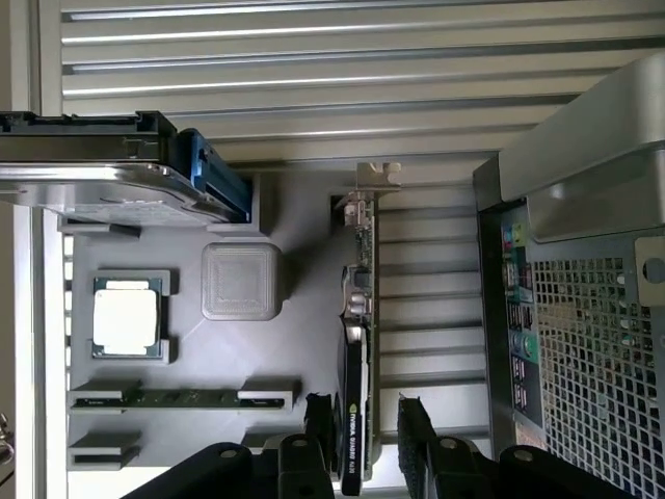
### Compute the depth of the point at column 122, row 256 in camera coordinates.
11.3 inches from the camera.

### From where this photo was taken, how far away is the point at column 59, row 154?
I'd estimate 5.6 inches.

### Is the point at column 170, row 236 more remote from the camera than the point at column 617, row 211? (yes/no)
Yes.

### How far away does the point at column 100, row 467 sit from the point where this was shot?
Its depth is about 10.2 inches.

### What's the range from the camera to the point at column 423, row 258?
About 11.7 inches from the camera.

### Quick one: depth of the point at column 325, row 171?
It's about 11.6 inches away.

